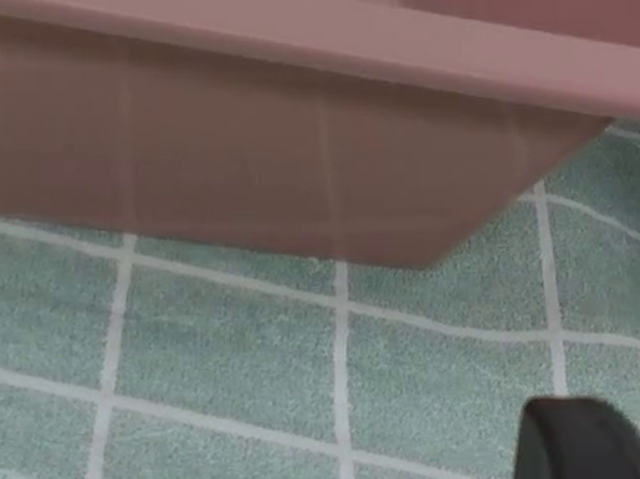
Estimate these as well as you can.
Q: How far does point (89, 365) lie from the point of view of this shot in centimetres?
A: 25.0
Q: What's the range from the camera to point (618, 68) in centimetres?
A: 21.7
Q: Looking at this photo, what's the depth of point (521, 278) in centimetres?
A: 30.2
Q: Estimate depth: point (568, 321). I need it in centimetres.
A: 29.7
Q: How far from the camera would you say point (336, 241) is in centimetres?
A: 27.7
